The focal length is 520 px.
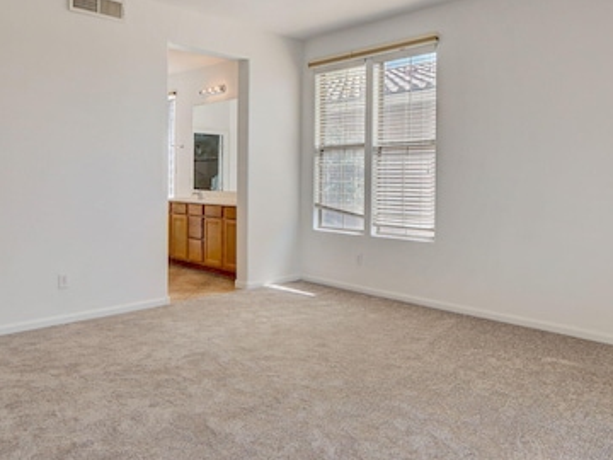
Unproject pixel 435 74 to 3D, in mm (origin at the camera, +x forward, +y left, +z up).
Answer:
(4591, -1189, 1436)

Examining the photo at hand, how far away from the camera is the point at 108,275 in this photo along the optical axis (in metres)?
4.70

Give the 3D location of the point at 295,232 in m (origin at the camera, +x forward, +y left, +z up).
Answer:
(6.02, 0.10, -0.01)

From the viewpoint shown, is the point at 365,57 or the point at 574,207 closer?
the point at 574,207

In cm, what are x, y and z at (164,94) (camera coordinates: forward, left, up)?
(483, 127, 125)

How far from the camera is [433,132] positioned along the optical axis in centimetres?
468

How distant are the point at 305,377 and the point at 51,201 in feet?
8.37

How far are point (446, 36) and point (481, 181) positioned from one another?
1347 millimetres

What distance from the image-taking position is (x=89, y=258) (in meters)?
4.58

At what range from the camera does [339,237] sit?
18.4 ft

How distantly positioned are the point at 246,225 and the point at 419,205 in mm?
1877

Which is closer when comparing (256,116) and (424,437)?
(424,437)

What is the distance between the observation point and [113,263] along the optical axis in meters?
4.72

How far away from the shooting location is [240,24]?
5.30 meters

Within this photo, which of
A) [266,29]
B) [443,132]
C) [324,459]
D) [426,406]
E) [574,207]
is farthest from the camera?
[266,29]

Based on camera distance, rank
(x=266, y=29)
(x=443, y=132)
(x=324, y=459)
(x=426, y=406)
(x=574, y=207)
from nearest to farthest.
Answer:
(x=324, y=459), (x=426, y=406), (x=574, y=207), (x=443, y=132), (x=266, y=29)

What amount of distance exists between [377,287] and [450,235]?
3.37ft

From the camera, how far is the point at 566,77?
372cm

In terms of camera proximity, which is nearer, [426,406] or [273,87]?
[426,406]

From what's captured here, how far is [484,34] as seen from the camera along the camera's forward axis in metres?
4.18

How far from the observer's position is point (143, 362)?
3.51 m

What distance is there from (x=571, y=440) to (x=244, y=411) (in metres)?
1.56

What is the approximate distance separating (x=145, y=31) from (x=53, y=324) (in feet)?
8.38
